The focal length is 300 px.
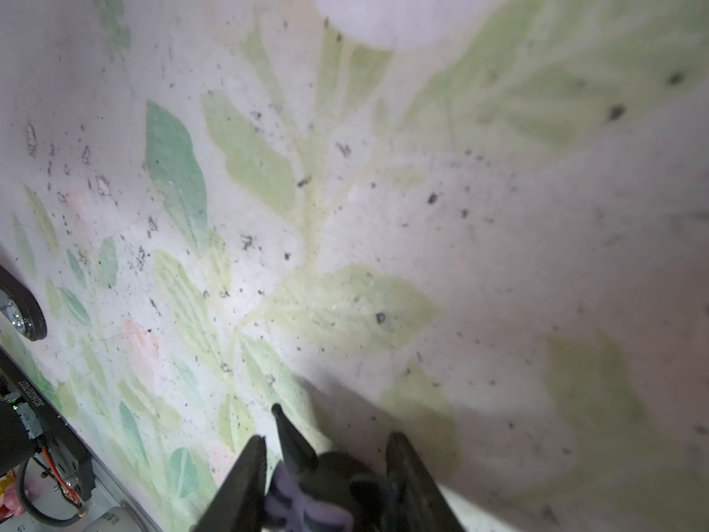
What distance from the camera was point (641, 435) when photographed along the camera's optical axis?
2.65 inches

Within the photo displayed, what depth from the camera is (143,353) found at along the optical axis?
15.4 cm

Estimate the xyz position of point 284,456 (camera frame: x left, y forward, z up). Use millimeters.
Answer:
(19, 77, -49)

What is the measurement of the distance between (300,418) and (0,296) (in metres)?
0.29

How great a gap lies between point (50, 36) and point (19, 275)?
0.623 feet

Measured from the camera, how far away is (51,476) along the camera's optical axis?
11.23 inches

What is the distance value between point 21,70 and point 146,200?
102mm

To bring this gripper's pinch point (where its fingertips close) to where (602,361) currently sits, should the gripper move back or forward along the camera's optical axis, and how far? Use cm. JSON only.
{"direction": "back", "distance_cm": 2.4}

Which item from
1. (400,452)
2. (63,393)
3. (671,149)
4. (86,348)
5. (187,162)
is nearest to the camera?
(671,149)

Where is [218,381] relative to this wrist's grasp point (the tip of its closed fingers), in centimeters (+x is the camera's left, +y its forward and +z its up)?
(5.3, 3.8, 0.5)

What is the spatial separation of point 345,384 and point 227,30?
0.11 m

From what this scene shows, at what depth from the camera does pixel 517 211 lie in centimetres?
6.7

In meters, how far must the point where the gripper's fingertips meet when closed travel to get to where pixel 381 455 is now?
0.02

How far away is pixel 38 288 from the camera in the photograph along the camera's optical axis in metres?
0.20

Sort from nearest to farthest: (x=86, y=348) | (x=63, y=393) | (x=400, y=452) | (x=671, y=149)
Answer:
(x=671, y=149)
(x=400, y=452)
(x=86, y=348)
(x=63, y=393)

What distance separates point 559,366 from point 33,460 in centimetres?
46.9

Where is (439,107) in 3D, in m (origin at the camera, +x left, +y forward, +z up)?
(-0.018, 0.069, 0.032)

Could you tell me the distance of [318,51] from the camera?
0.08 m

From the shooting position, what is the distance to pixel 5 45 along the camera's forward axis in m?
0.14

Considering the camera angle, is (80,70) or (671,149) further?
(80,70)

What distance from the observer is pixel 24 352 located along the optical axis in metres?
0.26

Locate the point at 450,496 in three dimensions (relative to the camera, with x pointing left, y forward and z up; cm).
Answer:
(-2.9, 9.1, -6.6)

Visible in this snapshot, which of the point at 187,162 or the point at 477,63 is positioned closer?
the point at 477,63

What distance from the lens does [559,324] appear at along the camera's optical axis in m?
0.07

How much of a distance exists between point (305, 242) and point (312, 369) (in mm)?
43

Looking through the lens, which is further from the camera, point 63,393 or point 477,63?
point 63,393

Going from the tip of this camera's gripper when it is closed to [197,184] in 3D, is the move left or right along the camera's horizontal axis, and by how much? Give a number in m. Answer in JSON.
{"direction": "left", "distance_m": 0.049}
